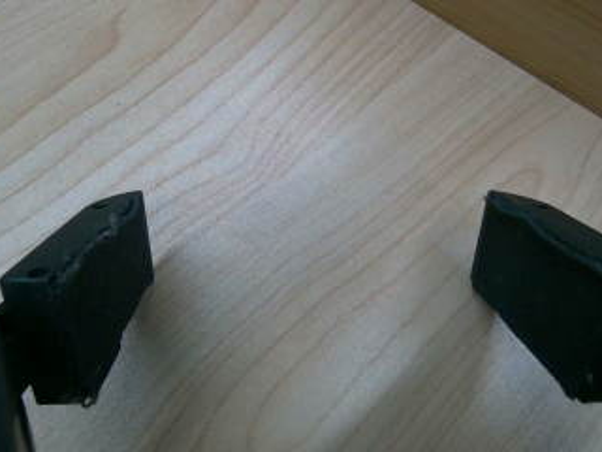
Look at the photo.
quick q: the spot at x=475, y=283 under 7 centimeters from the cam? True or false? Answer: False.
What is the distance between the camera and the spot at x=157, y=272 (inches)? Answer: About 3.9 inches.
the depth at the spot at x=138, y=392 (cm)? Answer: About 8.8 centimeters.
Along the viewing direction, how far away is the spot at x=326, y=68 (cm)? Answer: About 12.7 centimeters.
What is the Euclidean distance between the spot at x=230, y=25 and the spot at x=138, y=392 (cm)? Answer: About 11.2 centimeters.
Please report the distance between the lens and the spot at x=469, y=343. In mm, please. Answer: About 95 millimeters.
